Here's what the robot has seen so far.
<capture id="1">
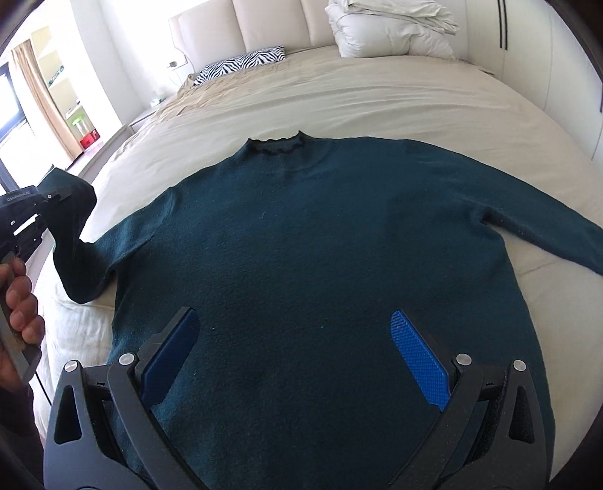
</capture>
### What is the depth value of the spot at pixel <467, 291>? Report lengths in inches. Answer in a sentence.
It's about 6.1 inches away.

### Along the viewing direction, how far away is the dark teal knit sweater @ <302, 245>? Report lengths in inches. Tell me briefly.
Looks like 8.7 inches.

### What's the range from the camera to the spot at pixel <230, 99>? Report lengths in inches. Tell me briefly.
Somewhere near 25.7 inches.

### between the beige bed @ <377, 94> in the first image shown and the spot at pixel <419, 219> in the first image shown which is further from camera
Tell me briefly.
Farther: the beige bed @ <377, 94> in the first image shown

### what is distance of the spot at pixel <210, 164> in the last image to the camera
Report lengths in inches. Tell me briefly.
14.3 inches or so.

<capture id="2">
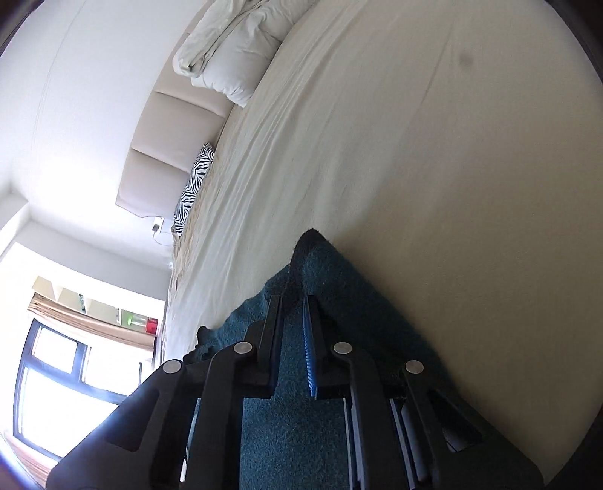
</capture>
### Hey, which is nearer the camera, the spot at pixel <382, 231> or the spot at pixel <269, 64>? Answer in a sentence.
The closer one is the spot at pixel <382, 231>.

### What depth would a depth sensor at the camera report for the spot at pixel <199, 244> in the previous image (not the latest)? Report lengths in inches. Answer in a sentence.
It's about 9.9 inches away.

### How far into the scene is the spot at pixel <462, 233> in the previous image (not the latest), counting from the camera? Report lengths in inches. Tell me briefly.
Around 7.4 inches.

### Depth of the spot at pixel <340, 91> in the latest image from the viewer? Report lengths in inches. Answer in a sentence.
The spot at pixel <340, 91> in the latest image sits about 5.6 inches away.

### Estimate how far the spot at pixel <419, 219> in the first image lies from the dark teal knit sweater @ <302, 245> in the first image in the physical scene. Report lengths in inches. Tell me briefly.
roughly 4.8 inches

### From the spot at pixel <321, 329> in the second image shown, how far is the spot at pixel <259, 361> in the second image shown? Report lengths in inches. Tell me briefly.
Roughly 1.0 inches in a straight line.

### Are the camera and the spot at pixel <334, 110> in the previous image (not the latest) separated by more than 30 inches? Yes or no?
no

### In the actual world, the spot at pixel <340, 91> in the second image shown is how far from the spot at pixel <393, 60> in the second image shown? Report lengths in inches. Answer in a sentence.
It comes to 2.0 inches.

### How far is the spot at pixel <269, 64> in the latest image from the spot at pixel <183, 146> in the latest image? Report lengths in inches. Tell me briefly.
Roughly 35.4 inches.

